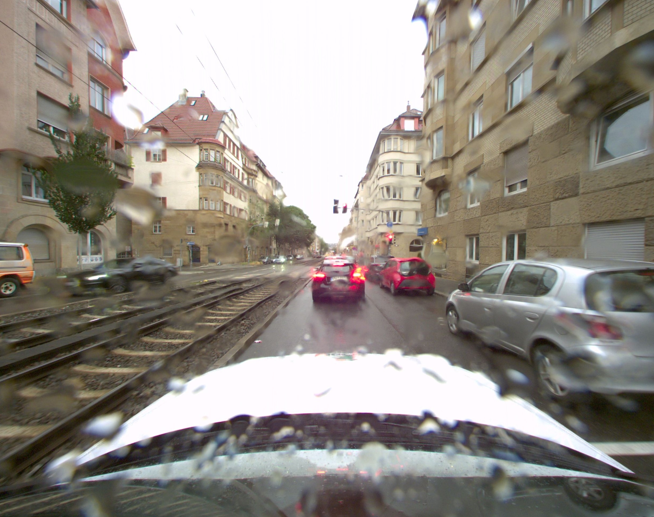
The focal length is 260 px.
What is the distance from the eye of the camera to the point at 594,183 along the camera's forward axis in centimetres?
658

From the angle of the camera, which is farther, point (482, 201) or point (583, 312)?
point (482, 201)

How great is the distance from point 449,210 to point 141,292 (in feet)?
51.6

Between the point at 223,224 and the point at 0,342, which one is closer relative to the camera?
the point at 0,342

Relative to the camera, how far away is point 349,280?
8478 millimetres

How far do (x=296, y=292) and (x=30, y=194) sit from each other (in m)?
19.1

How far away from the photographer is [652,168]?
17.6ft

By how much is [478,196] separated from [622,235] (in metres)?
6.85

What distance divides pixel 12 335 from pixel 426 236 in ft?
63.5

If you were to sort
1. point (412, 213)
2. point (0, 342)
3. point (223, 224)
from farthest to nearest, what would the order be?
point (223, 224) → point (412, 213) → point (0, 342)

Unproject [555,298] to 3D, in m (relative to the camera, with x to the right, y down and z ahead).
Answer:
(2.48, 0.43, 2.77)

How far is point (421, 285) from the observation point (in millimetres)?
9770

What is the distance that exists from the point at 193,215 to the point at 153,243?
6.61 m

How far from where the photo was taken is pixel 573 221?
7.16m

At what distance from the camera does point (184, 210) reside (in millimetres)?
35620

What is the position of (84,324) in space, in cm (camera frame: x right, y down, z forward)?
(-521, 141, 571)

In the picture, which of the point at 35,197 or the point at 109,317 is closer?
the point at 109,317

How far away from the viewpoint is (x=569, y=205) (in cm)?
729

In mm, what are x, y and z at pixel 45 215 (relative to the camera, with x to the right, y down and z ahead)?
(-15798, -2405, 14818)

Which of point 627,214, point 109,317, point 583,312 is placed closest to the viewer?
point 583,312

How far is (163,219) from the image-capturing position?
35722 mm

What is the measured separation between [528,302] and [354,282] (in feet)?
18.4

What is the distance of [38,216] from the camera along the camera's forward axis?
14461 millimetres
